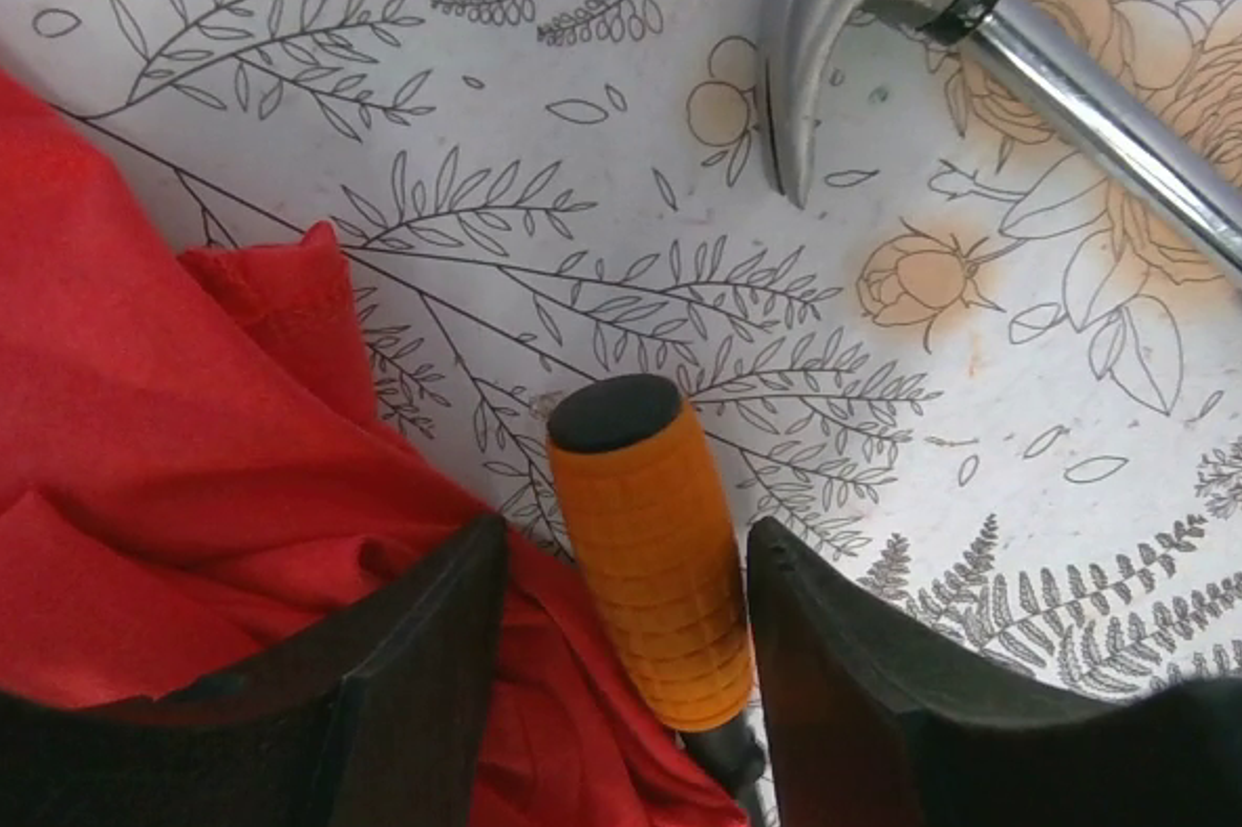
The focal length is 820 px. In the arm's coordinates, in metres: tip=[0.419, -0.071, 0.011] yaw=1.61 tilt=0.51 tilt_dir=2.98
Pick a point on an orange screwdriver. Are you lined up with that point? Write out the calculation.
Orange screwdriver: at (643, 527)
Spot straight below the gripper: (622, 535)
Error right in the picture ≈ 0.002 m
Error up in the picture ≈ 0.013 m
Picture right, in the arm's axes = (cos(yaw), sin(yaw)) = (cos(1.61), sin(1.61)) = (-0.039, 0.999)
Picture up, in the arm's axes = (-sin(yaw), cos(yaw)) = (-0.999, -0.039)
Move = error right · picture right + error up · picture up = 0.002 · (-0.039, 0.999) + 0.013 · (-0.999, -0.039) = (-0.013, 0.001) m
Goal = tip + move = (0.419, -0.071) + (-0.013, 0.001) = (0.406, -0.070) m
Distance to move = √((-0.013)² + 0.001²) = 0.013 m
Lined up (within 0.02 m)? 0.013 < 0.02, so yes
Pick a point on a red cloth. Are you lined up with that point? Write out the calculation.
Red cloth: at (158, 464)
Spot straight below the gripper: (622, 535)
Error right in the picture ≈ -0.067 m
Error up in the picture ≈ 0.027 m
Picture right, in the arm's axes = (cos(yaw), sin(yaw)) = (cos(1.61), sin(1.61)) = (-0.039, 0.999)
Picture up, in the arm's axes = (-sin(yaw), cos(yaw)) = (-0.999, -0.039)
Move = error right · picture right + error up · picture up = -0.067 · (-0.039, 0.999) + 0.027 · (-0.999, -0.039) = (-0.024, -0.068) m
Goal = tip + move = (0.419, -0.071) + (-0.024, -0.068) = (0.395, -0.139) m
Distance to move = √((-0.024)² + (-0.068)²) = 0.072 m
Lined up (within 0.02 m)? 0.072 ≥ 0.02, so no
